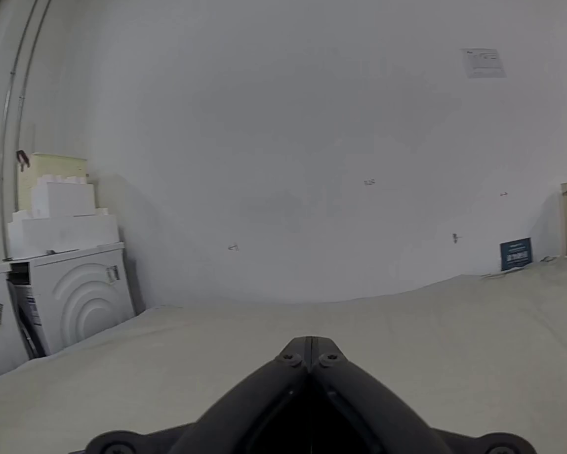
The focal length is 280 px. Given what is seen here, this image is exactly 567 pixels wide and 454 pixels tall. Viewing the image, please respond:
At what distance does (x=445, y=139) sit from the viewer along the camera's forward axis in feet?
3.329

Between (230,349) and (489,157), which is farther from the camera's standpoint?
(489,157)

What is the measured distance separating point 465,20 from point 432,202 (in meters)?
0.972

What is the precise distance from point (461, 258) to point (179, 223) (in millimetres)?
1321

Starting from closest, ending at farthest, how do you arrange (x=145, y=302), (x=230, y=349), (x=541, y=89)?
(x=230, y=349)
(x=541, y=89)
(x=145, y=302)

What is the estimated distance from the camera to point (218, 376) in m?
0.605

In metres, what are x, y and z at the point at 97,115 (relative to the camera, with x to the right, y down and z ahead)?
(-1.219, -0.699, 1.470)

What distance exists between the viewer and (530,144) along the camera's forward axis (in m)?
0.904

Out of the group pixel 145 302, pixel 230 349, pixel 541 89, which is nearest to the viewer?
pixel 230 349

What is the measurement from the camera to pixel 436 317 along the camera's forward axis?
707 millimetres

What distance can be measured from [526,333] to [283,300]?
95.4 centimetres

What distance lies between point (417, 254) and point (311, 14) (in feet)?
4.073

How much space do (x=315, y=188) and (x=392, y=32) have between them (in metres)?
0.836

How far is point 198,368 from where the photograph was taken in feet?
2.134

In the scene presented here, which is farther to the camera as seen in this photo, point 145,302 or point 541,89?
point 145,302

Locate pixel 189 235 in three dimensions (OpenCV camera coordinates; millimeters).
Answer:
(-462, 45, 1331)

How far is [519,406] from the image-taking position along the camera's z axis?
0.279m

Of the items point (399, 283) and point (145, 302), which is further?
point (145, 302)

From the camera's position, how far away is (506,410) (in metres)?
0.287

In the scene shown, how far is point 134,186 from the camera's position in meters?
1.406

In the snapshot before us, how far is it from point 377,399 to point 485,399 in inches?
18.90

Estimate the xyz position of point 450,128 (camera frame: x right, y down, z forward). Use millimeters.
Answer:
(707, -424, 1005)

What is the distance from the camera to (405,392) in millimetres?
431
